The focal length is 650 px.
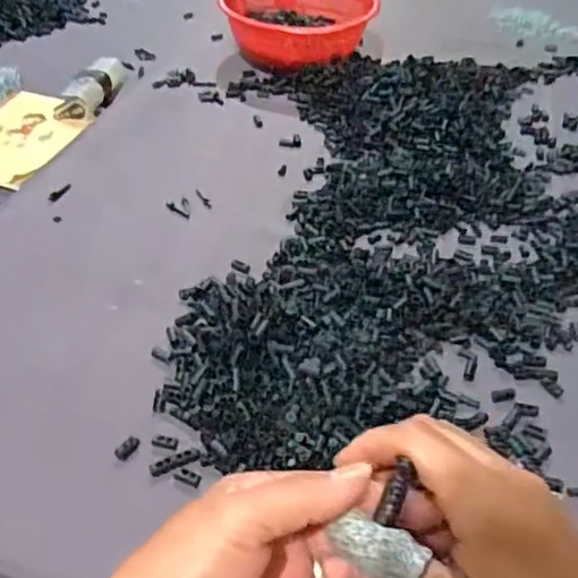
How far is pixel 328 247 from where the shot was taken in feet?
2.15

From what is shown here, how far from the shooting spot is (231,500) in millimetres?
239

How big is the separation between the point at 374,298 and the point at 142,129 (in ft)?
1.40

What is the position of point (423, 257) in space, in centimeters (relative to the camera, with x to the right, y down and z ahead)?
(13.7, -3.2, 66.3)

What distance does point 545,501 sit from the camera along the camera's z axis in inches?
9.39

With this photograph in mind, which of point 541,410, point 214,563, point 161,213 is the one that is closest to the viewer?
point 214,563

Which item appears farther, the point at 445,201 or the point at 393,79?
the point at 393,79

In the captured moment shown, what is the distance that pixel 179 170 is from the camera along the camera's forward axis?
2.550 feet

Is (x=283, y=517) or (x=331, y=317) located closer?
(x=283, y=517)

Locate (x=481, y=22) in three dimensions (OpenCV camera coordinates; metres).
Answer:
(0.433, -0.603, 1.478)

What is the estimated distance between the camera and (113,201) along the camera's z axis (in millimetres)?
719

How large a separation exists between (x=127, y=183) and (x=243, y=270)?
21.0 cm

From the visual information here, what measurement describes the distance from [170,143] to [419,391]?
482 mm

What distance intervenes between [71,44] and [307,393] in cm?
91.1

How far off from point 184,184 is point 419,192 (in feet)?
0.89

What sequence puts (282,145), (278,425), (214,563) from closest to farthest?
(214,563) < (278,425) < (282,145)

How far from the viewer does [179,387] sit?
0.51m

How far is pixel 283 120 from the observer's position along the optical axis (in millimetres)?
877

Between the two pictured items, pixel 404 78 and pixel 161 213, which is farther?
pixel 404 78

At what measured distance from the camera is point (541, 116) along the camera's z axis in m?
0.93

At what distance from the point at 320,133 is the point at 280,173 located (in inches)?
4.37

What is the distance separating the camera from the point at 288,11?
1078 millimetres

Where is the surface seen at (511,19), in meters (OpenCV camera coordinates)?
(0.417, -0.504, 1.227)
